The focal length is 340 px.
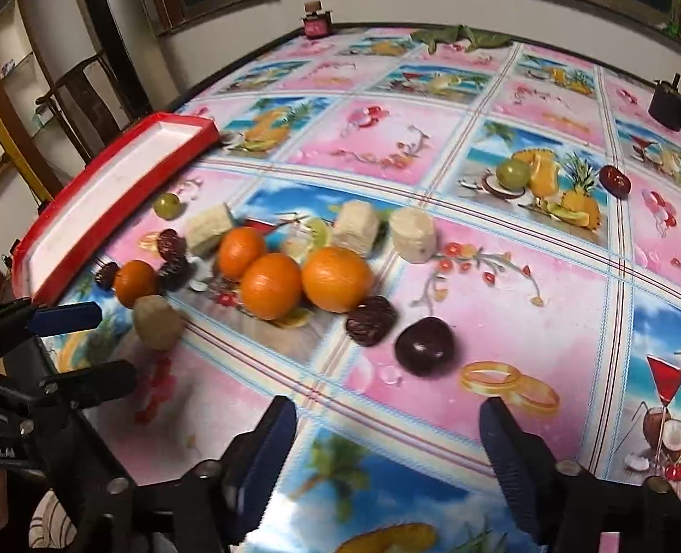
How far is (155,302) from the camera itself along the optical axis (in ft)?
0.633

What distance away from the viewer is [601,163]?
0.229m

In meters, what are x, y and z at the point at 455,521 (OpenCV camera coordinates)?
(0.047, 0.107, 0.112)

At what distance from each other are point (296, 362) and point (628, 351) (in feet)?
0.627

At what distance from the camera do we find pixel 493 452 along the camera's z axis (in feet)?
0.289

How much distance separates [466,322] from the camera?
0.170 metres

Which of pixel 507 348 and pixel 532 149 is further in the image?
pixel 532 149

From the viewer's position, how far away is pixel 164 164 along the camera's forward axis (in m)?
0.301

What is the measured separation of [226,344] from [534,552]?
7.85 inches

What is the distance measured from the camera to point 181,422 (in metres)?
0.165

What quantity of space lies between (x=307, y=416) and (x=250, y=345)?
0.055 meters

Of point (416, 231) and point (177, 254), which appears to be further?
point (177, 254)

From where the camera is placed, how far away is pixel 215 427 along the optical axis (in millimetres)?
161

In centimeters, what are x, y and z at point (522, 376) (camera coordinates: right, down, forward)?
(9.1, 4.9, 14.6)

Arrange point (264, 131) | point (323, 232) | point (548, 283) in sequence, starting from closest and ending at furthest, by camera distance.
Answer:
point (548, 283) < point (323, 232) < point (264, 131)

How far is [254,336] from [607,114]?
1.496 ft

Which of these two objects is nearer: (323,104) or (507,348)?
(507,348)

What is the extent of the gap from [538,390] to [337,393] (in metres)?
0.102

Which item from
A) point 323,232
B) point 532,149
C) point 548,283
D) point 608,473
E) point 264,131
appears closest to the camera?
point 608,473

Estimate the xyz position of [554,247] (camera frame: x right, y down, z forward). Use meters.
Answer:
(0.137, -0.022, 0.186)

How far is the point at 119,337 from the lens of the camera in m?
0.213

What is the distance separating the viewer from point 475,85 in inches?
13.33

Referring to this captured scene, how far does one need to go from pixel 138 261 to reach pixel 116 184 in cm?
23.3
